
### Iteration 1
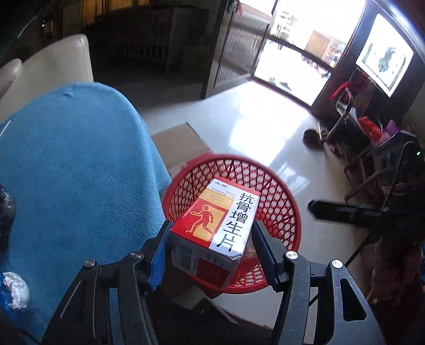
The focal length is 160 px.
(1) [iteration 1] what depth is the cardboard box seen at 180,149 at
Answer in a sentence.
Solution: The camera is separated from the cardboard box seen at 180,149 by 42 cm.

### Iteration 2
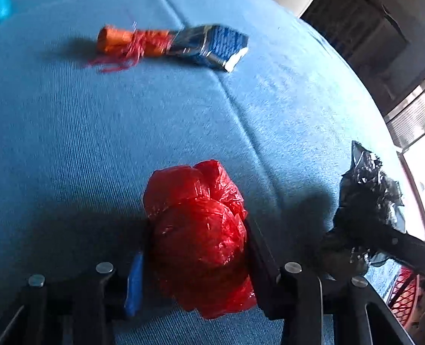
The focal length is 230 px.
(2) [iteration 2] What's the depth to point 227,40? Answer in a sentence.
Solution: Looking through the camera, point 227,40 is about 21 cm away.
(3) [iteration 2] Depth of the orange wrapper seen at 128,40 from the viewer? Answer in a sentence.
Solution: The orange wrapper seen at 128,40 lies at roughly 17 cm from the camera.
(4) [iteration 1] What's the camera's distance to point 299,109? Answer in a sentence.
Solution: From where the picture was taken, point 299,109 is about 166 cm away.
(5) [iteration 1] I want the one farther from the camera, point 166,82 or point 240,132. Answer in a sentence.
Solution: From the camera's viewpoint, the farther of point 166,82 and point 240,132 is point 166,82.
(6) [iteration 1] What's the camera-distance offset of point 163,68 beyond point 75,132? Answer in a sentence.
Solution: Seen from the camera, point 163,68 lies further off than point 75,132 by about 126 cm.
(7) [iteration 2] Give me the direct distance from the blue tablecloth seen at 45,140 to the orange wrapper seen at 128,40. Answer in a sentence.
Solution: A straight line from the blue tablecloth seen at 45,140 to the orange wrapper seen at 128,40 would be 11 cm long.
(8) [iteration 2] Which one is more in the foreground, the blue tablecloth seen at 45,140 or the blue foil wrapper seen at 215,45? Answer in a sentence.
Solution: Of the blue tablecloth seen at 45,140 and the blue foil wrapper seen at 215,45, the one in front from the camera's view is the blue tablecloth.
